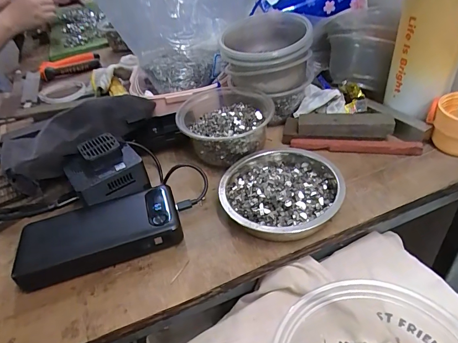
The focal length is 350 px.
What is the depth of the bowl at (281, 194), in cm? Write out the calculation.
Opposite edges: (217, 193), (346, 193)
Actual size ≈ 13.4 cm
Size in the image = 346 - 217 = 129 px
Distance = focal length · actual size / size in the image = 350 · 13.4 / 129 = 36.4 cm
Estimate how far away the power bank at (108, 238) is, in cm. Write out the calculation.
Opposite edges: (12, 265), (178, 213)
Actual size ≈ 17.6 cm
Size in the image = √((178 - 12)² + (265 - 213)²) = 174 px
Distance = focal length · actual size / size in the image = 350 · 17.6 / 174 = 35.4 cm
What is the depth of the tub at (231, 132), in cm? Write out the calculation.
Opposite edges: (175, 113), (274, 113)
Actual size ≈ 12.2 cm
Size in the image = 274 - 175 = 99 px
Distance = focal length · actual size / size in the image = 350 · 12.2 / 99 = 43.1 cm
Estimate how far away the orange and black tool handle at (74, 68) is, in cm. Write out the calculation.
Opposite edges: (40, 73), (99, 58)
Actual size ≈ 13.2 cm
Size in the image = √((99 - 40)² + (73 - 58)²) = 61 px
Distance = focal length · actual size / size in the image = 350 · 13.2 / 61 = 75.7 cm
